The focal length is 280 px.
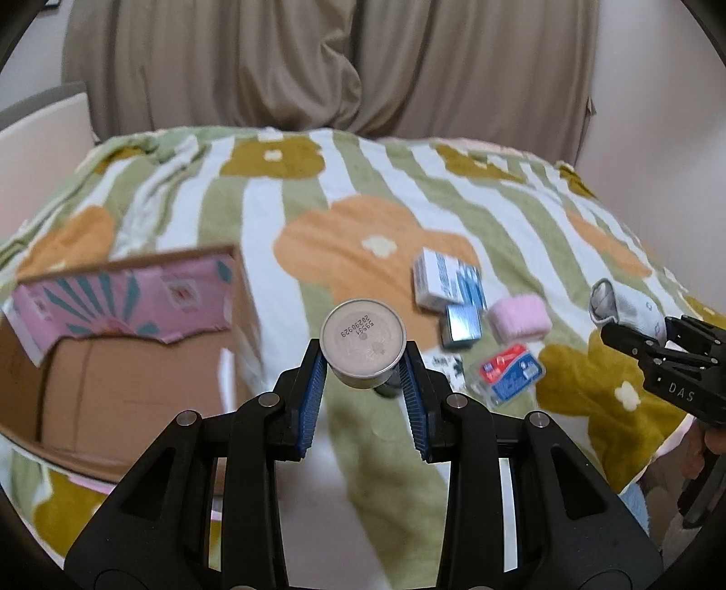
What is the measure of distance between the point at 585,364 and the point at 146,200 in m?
0.730

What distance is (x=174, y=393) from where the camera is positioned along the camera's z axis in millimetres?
193

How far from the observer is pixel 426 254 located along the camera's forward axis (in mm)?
314

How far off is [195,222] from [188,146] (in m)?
0.370

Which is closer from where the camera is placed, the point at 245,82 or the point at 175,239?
the point at 175,239

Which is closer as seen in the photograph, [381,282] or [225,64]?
[381,282]

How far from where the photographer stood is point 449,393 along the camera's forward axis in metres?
0.083

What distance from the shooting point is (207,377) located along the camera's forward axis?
211 millimetres

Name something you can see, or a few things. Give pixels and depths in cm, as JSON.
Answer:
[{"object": "pink rolled sock", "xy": [522, 318], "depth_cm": 27.6}, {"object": "open cardboard box", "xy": [136, 363], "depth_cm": 20.0}, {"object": "small round can", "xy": [362, 341], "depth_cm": 10.5}]

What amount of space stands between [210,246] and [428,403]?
0.598 feet

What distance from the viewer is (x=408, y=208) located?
1.529ft

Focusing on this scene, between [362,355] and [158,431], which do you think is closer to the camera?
[362,355]

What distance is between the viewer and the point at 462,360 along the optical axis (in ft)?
0.895

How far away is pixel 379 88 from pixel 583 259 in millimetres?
750

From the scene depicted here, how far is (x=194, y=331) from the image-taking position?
0.230 meters

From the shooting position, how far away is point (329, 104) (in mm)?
735

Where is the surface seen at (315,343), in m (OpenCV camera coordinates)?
(-0.020, 0.027, 0.111)

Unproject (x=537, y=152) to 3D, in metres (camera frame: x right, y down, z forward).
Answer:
(0.804, -0.579, 1.016)
